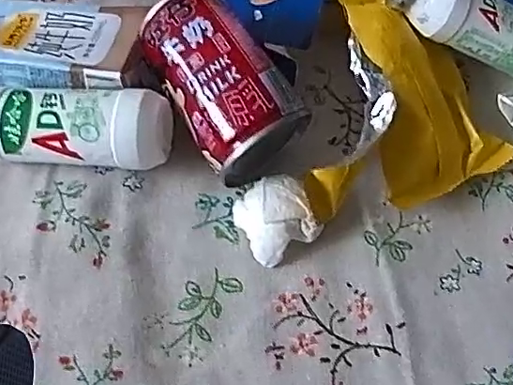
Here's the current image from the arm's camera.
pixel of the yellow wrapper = (x=430, y=114)
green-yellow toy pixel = no green-yellow toy visible
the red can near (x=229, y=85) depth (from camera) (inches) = 9.9
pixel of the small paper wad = (x=276, y=217)
